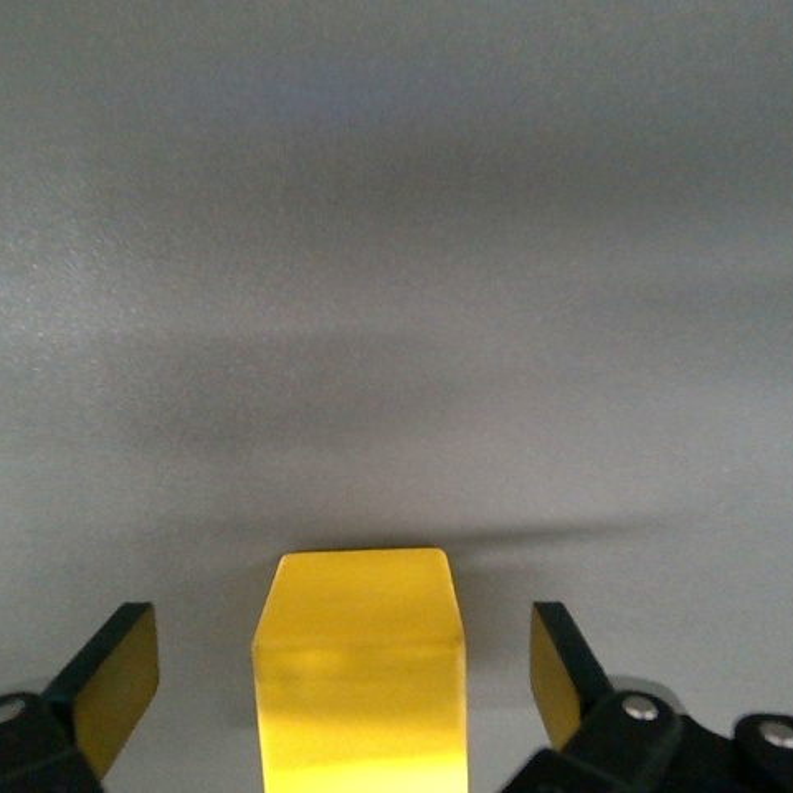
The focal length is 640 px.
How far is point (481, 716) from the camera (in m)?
0.205
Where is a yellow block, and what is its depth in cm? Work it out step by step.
Pixel: (359, 640)
Edges: (255, 673), (465, 670)
Size in pixels = sqrt((465 - 255)^2 + (673 - 670)^2) = 210 px
True size: about 4.8 cm
Depth = focal length * true size / size in pixels = 640 * 4.8 / 210 = 14.6 cm
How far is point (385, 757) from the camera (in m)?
0.149
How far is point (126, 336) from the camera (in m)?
0.182
